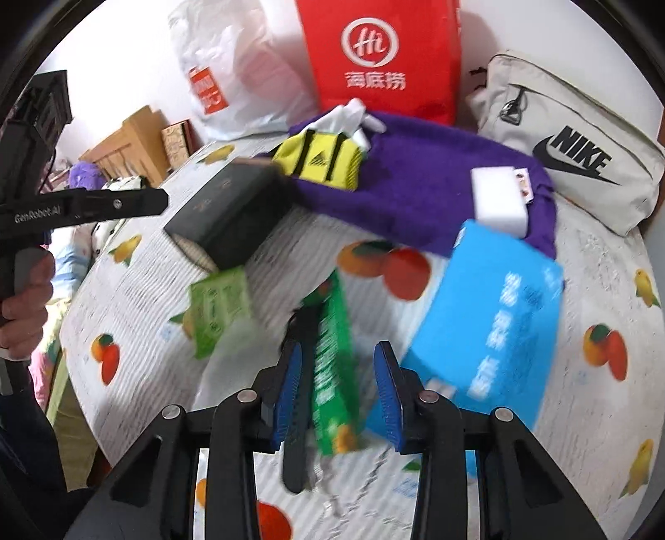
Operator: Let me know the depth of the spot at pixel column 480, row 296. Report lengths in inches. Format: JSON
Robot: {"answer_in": 5.1}
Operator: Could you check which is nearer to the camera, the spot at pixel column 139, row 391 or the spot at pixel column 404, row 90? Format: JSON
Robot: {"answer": "spot at pixel column 139, row 391"}
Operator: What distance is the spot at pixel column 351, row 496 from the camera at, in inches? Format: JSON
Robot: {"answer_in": 4.9}
